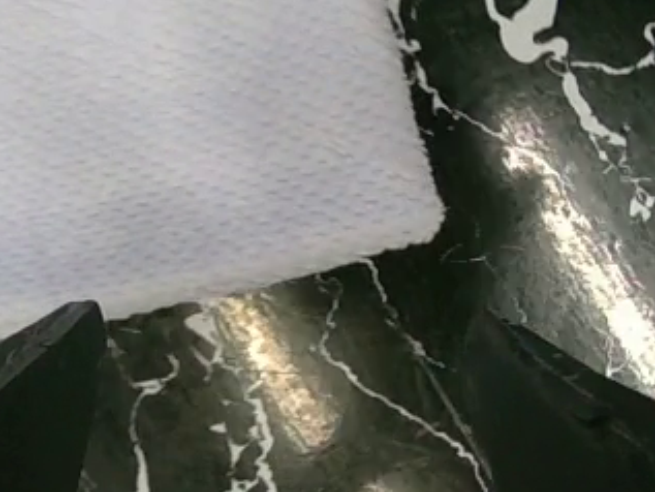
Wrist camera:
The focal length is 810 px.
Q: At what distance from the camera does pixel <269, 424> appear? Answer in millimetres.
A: 253mm.
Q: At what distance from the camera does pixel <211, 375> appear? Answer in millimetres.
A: 254mm.
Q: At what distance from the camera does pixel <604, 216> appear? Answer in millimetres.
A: 231mm.
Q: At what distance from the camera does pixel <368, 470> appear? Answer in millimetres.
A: 250mm.
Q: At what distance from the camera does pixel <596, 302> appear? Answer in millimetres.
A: 235mm.
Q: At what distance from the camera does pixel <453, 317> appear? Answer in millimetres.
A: 241mm.
